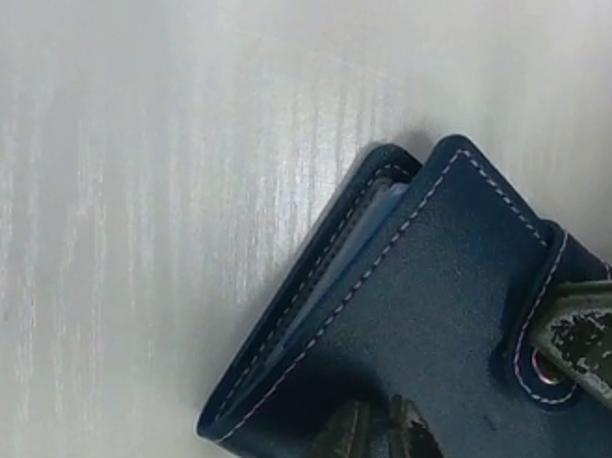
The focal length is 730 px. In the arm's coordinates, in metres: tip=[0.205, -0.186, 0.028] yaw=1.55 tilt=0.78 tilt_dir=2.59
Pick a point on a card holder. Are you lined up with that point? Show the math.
Card holder: pixel (412, 295)
Spot straight below the gripper: (346, 396)
Gap right in the image ≈ 0.009 m
Gap up in the image ≈ 0.024 m
Image right, in the arm's axes = (cos(yaw), sin(yaw)) = (cos(1.55), sin(1.55)) = (0.021, 1.000)
Image up, in the arm's axes = (-sin(yaw), cos(yaw)) = (-1.000, 0.021)
Move = gap right × image right + gap up × image up = 0.009 × (0.021, 1.000) + 0.024 × (-1.000, 0.021) = (-0.024, 0.010) m
Goal = tip + move = (0.205, -0.186) + (-0.024, 0.010) = (0.181, -0.176) m
Length of the move = √((-0.024)² + 0.010²) = 0.026 m
Lined up (within 0.02 m)? 0.026 ≥ 0.02, so no
